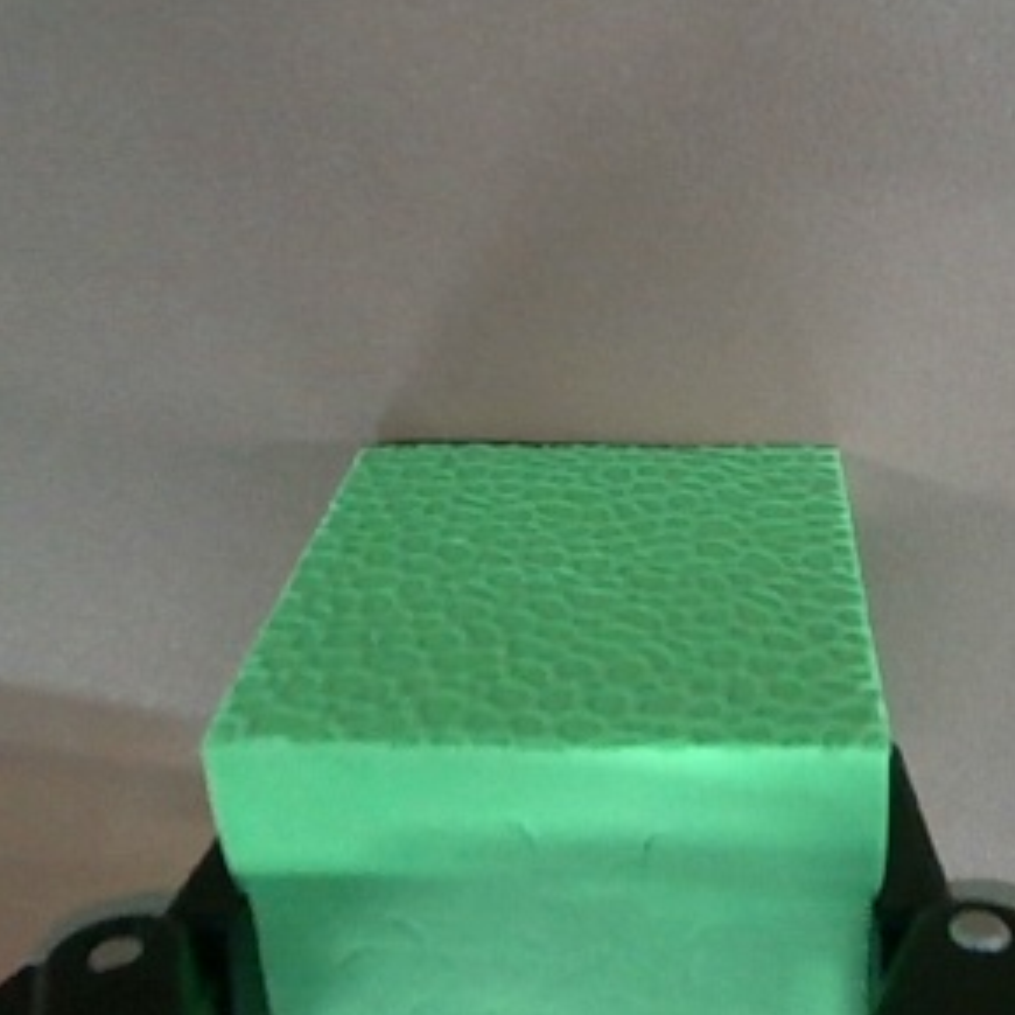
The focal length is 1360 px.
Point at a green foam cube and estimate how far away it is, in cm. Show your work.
Position in the image: (551, 733)
Edges: (211, 794), (887, 794)
Apparent span = 887 - 211 = 676 px
Actual span ≈ 5.8 cm
Distance = focal length · actual span / apparent span = 1360 · 5.8 / 676 = 11.7 cm
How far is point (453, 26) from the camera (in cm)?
14.9
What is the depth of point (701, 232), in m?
0.157
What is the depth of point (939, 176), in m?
0.153
